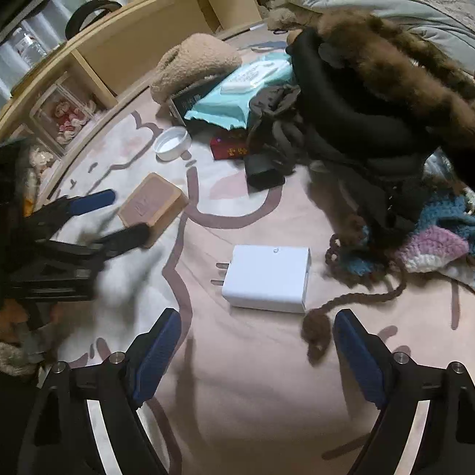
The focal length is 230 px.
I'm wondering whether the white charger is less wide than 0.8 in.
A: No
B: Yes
A

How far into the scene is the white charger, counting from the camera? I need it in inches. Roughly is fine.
5 in

